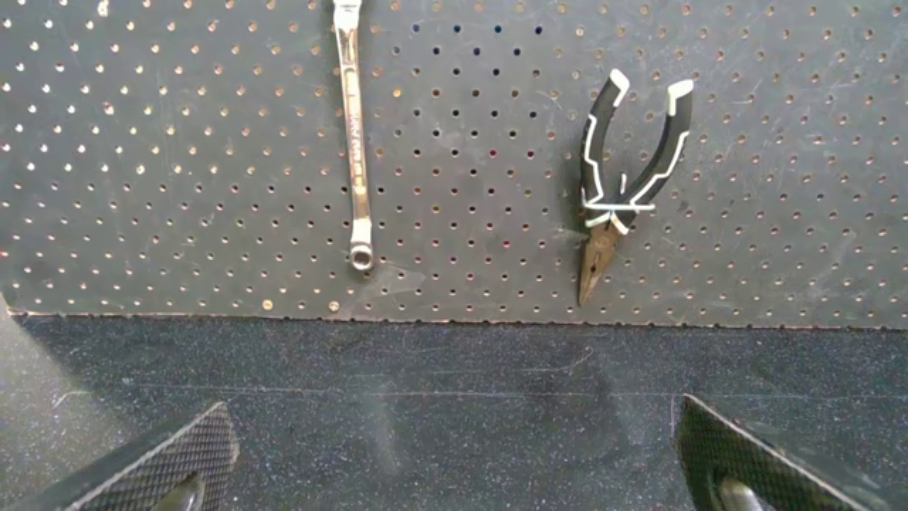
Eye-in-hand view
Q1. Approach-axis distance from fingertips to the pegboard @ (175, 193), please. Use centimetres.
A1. About 23.1 cm, forward only.

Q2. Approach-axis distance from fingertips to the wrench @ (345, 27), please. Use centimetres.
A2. About 23.8 cm, forward only.

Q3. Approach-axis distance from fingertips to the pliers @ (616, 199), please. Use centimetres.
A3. About 24.2 cm, forward only.

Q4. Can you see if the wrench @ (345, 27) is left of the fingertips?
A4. Yep.

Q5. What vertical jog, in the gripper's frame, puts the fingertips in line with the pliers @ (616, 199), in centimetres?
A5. You'd move 3.3 cm down.

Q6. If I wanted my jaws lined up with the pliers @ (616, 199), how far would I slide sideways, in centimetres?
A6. Probably 10.5 cm right.

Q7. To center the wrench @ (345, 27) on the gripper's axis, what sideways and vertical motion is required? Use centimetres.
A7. Move 7.6 cm left and 7.4 cm up.

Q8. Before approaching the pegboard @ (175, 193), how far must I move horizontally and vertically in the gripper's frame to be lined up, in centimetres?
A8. Shift 20.9 cm left and 3.2 cm down.

